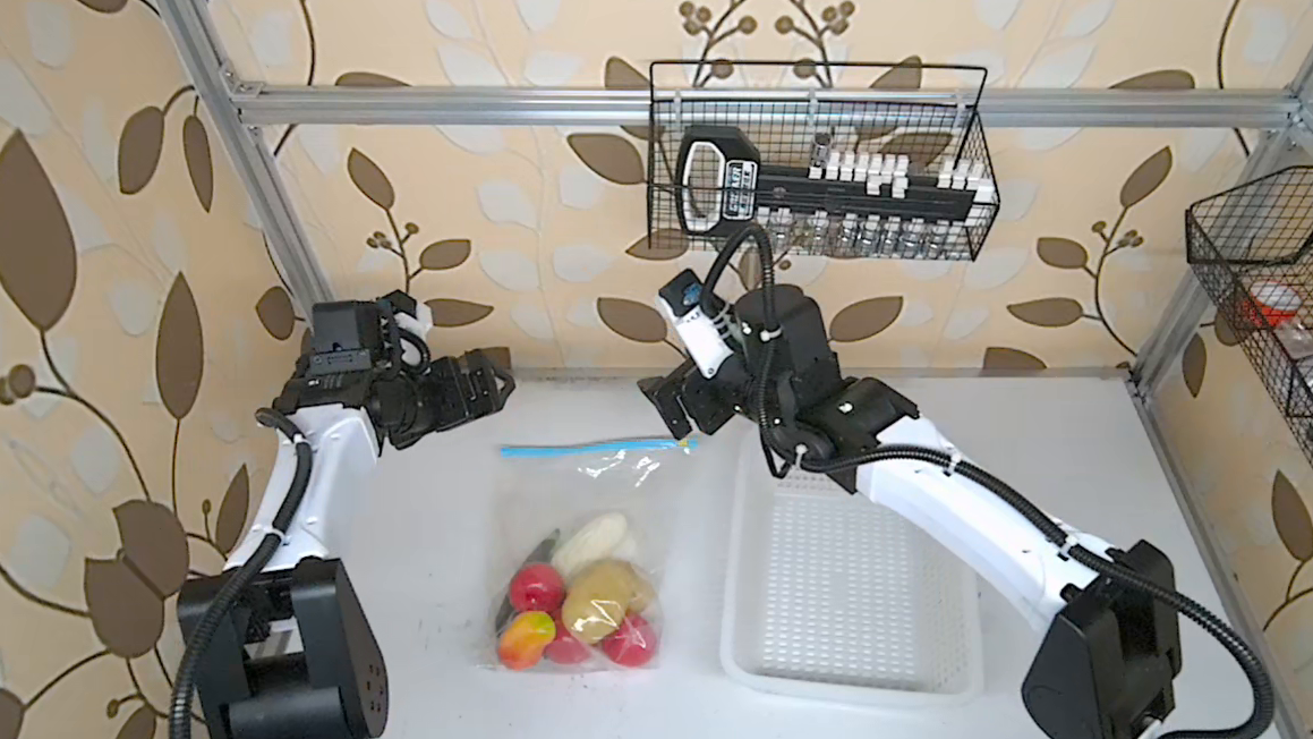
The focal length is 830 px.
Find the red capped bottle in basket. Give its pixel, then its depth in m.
(1268, 303), 0.823 m
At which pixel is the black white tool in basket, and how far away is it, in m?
(723, 185), 0.849 m
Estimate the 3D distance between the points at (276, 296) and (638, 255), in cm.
47.2
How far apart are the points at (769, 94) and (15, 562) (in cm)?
83.0
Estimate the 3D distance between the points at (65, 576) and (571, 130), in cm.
67.6
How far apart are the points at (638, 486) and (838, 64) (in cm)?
54.8
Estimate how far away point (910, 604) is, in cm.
98.3
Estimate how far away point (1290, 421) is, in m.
0.76
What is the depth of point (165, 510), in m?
0.86
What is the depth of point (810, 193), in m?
0.85
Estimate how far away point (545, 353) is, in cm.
123.1
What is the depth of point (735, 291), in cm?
115.1
